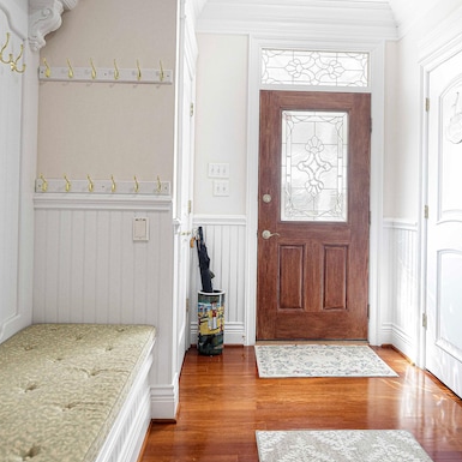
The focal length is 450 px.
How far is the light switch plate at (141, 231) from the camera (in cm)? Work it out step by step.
Edges: (140, 217), (140, 242)
True span ≈ 11.7 cm
Span in pixels = 242 - 217 = 25 px
Distance from the camera = focal length · true span / span in pixels = 450 · 11.7 / 25 = 210.6 cm
